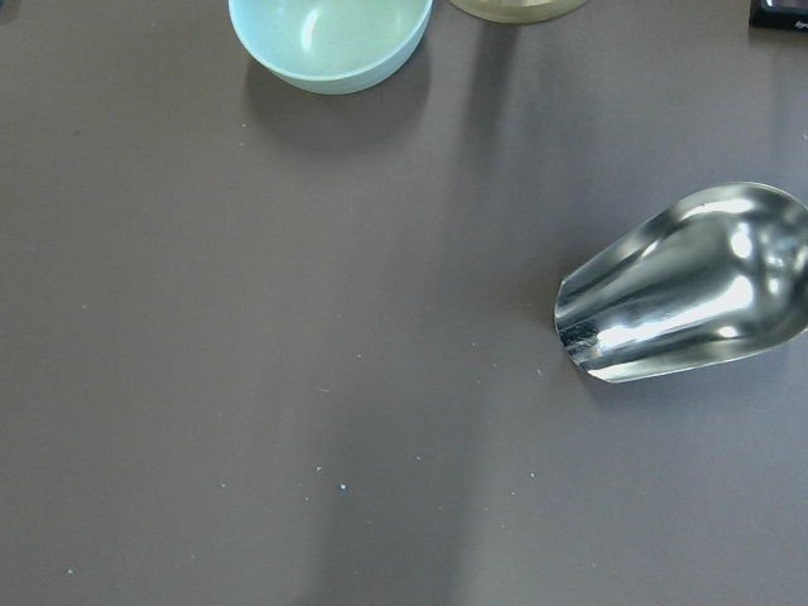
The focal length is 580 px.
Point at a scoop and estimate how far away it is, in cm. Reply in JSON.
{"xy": [687, 284], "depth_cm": 32.8}
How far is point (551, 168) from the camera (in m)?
0.383
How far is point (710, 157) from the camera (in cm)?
37.0
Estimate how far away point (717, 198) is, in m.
0.328
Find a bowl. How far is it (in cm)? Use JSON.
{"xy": [330, 39], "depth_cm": 41.7}
